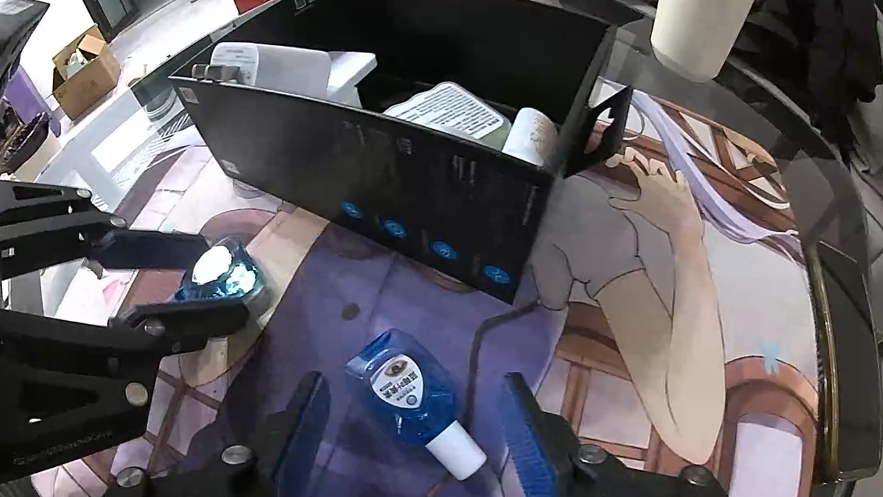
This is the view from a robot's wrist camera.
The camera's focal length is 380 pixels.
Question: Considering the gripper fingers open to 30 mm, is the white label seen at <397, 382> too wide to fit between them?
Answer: nope

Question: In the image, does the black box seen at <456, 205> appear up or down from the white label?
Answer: up

